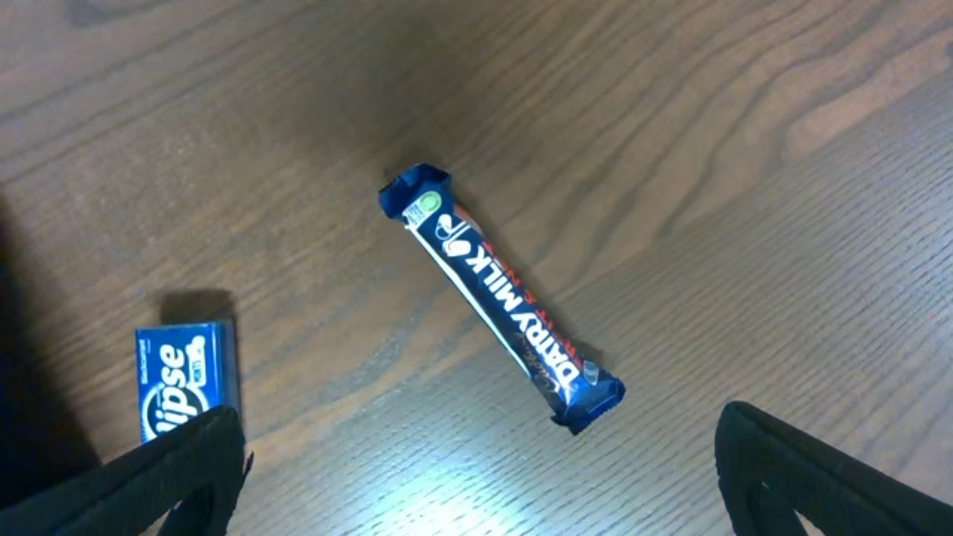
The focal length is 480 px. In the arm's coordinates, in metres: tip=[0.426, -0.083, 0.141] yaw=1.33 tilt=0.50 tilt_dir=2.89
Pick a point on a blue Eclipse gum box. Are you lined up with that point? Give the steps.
Blue Eclipse gum box: pixel (183, 352)
Spot straight below the gripper: (472, 356)
Error right in the picture ≈ -0.135 m
Error up in the picture ≈ 0.004 m
Picture right, in the arm's axes = (cos(yaw), sin(yaw)) = (cos(1.33), sin(1.33)) = (0.238, 0.971)
Picture up, in the arm's axes = (-sin(yaw), cos(yaw)) = (-0.971, 0.238)
Move = error right × picture right + error up × picture up = -0.135 × (0.238, 0.971) + 0.004 × (-0.971, 0.238) = (-0.036, -0.130) m
Goal = tip + move = (0.426, -0.083) + (-0.036, -0.130) = (0.390, -0.213) m
Length of the move = √((-0.036)² + (-0.130)²) = 0.135 m
Lined up (within 0.02 m)? 0.135 ≥ 0.02, so no
